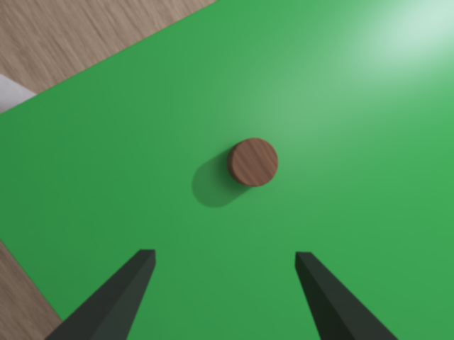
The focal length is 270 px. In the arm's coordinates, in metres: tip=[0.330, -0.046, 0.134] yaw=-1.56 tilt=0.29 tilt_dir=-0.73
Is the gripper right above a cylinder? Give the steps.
Cylinder: pixel (252, 162)
Where the gripper would land: (197, 210)
Gap right in the picture ≈ 0.053 m
Gap up in the picture ≈ 0.051 m
Picture right, in the arm's axes = (cos(yaw), sin(yaw)) = (cos(-1.56), sin(-1.56)) = (0.011, -1.000)
Picture up, in the arm's axes = (-sin(yaw), cos(yaw)) = (1.000, 0.011)
Move = gap right × picture right + gap up × picture up = 0.053 × (0.011, -1.000) + 0.051 × (1.000, 0.011) = (0.052, -0.052) m
Target = tip + move = (0.330, -0.046) + (0.052, -0.052) = (0.382, -0.098) m
Distance to move = √(0.052² + (-0.052)²) = 0.074 m
Lined up (within 0.02 m)? 0.074 ≥ 0.02, so no
